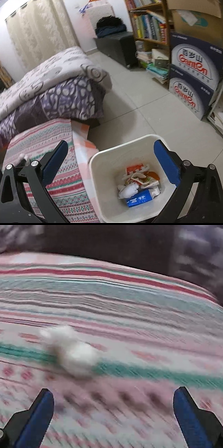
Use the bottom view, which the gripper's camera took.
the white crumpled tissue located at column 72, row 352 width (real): 1.4 in.
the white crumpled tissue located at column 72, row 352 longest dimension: 2.6 in.
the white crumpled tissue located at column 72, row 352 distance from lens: 8.0 in.
